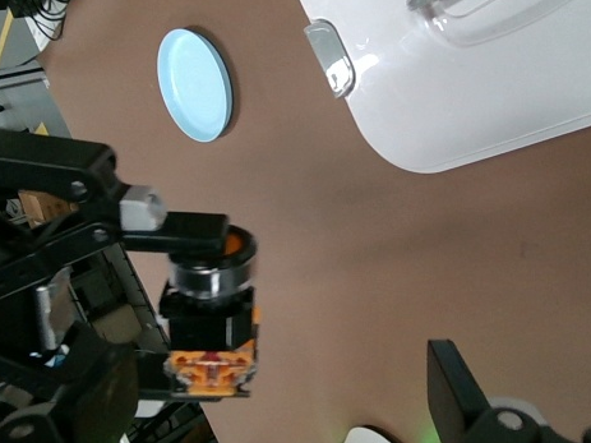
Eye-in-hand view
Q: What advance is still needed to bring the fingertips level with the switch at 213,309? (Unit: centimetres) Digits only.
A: 15.7
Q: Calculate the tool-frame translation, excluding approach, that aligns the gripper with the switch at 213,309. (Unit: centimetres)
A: left: 5.4; down: 5.0
